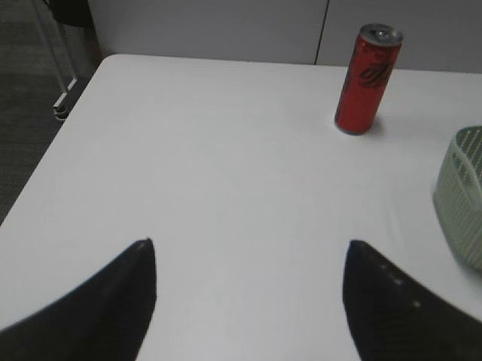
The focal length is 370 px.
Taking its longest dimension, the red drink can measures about 15 centimetres.
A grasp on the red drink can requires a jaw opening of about 5 centimetres.
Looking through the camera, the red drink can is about 48 centimetres away.
